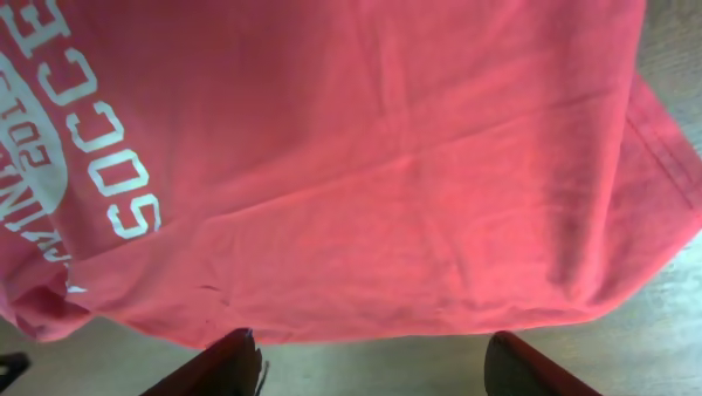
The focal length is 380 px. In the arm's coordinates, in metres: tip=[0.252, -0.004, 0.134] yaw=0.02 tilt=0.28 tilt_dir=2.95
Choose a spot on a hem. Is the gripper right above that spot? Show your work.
Hem: at (680, 161)
Where the gripper would land: (438, 183)
Gap right in the picture ≈ 0.118 m
Gap up in the picture ≈ 0.023 m
Picture right, in the arm's axes = (cos(yaw), sin(yaw)) = (cos(0.02), sin(0.02)) = (1.000, 0.020)
Picture up, in the arm's axes = (-sin(yaw), cos(yaw)) = (-0.020, 1.000)
Move = gap right × picture right + gap up × picture up = 0.118 × (1.000, 0.020) + 0.023 × (-0.020, 1.000) = (0.118, 0.025) m
New position = tip + move = (0.252, -0.004) + (0.118, 0.025) = (0.370, 0.021) m
Length of the move = √(0.118² + 0.025²) = 0.121 m
Lined up (within 0.02 m)? 0.121 ≥ 0.02, so no
